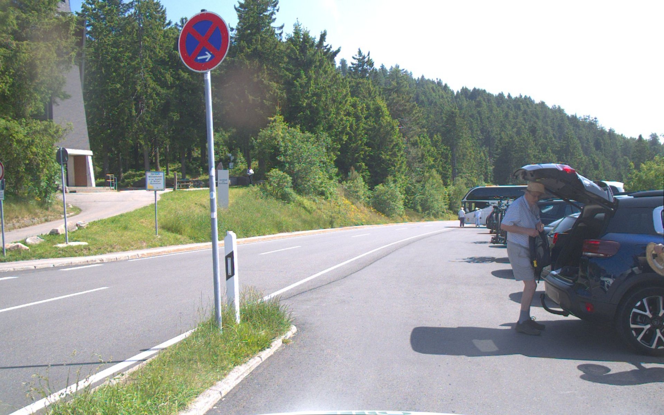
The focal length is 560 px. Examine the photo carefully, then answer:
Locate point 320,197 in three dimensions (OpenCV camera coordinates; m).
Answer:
(-1.62, -0.62, 52.52)

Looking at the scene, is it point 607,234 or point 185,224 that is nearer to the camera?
point 607,234

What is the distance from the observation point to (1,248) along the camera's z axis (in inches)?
708

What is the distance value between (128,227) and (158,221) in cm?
372

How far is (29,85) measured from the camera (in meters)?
25.8

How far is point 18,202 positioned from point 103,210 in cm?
581

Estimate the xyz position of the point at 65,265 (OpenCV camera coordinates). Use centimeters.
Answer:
(-760, 163, 1560)

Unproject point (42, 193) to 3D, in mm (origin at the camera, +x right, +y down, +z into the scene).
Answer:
(-15116, -529, 28640)

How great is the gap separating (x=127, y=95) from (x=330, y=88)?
70.9 feet

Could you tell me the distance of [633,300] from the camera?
5817 millimetres

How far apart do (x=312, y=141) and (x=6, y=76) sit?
2699 cm

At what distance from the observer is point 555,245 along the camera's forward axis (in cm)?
652

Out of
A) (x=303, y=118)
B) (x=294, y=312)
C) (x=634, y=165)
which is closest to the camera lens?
(x=294, y=312)

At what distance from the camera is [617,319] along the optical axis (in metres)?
5.90

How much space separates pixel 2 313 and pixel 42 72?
20271 mm

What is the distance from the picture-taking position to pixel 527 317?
6.77 meters

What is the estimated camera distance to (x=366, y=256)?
16647mm

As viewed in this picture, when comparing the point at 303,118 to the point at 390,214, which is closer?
the point at 303,118

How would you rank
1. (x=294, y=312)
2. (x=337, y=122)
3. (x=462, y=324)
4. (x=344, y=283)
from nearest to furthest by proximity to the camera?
(x=462, y=324)
(x=294, y=312)
(x=344, y=283)
(x=337, y=122)

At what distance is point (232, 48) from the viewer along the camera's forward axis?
5.59 meters

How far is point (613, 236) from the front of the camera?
5929 millimetres

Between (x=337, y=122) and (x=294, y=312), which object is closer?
(x=294, y=312)

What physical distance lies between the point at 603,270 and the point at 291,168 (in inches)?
1660
